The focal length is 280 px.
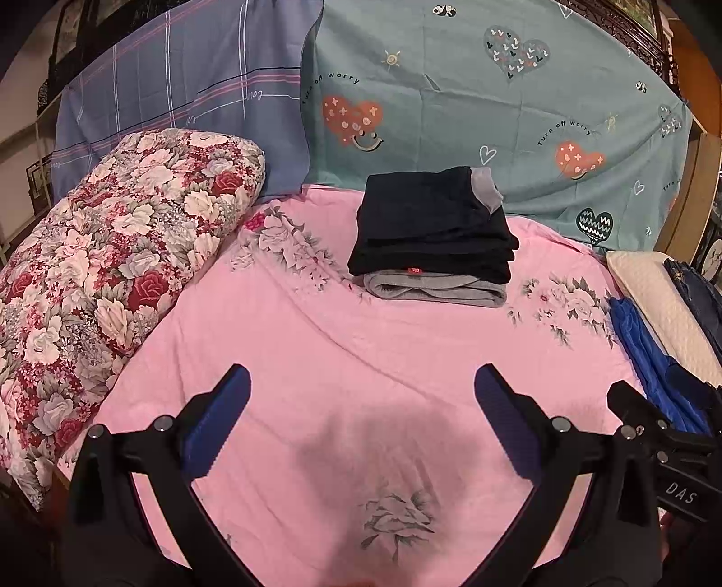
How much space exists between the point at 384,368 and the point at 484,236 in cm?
23.8

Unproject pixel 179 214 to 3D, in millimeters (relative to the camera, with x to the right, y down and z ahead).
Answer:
(-336, -134, 422)

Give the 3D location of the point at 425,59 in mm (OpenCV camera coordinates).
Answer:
(142, -502, 448)

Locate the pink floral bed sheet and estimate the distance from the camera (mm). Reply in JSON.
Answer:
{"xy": [316, 352], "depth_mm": 371}

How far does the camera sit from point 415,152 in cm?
60.7

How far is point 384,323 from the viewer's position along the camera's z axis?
0.42m

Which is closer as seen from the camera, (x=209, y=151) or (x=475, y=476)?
(x=475, y=476)

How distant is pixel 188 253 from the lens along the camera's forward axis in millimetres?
418

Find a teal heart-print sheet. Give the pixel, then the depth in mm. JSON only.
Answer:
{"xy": [497, 104], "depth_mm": 482}

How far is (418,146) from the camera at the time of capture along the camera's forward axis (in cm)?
59.5

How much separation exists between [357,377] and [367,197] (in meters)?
0.29

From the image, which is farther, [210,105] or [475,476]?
[210,105]

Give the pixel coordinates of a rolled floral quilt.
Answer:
(104,280)

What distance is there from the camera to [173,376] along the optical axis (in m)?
0.31

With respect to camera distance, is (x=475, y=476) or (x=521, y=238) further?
(x=521, y=238)

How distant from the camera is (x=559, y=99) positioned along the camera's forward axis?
0.42m

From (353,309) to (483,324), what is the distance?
21.6 centimetres

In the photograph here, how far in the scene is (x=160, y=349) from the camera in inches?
13.15

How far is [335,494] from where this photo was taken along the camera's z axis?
0.22 m

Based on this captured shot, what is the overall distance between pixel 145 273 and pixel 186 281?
93 mm
